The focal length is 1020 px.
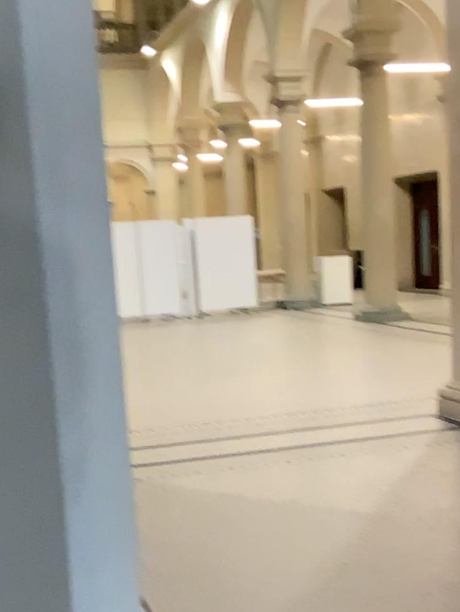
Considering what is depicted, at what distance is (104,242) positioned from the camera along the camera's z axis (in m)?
2.28

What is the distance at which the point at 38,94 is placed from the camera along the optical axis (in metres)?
2.17

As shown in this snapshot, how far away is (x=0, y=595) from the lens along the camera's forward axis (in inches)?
82.6

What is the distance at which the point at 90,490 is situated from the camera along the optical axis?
7.53 feet

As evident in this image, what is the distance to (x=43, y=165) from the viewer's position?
7.21 feet

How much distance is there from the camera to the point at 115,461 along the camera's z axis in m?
2.37
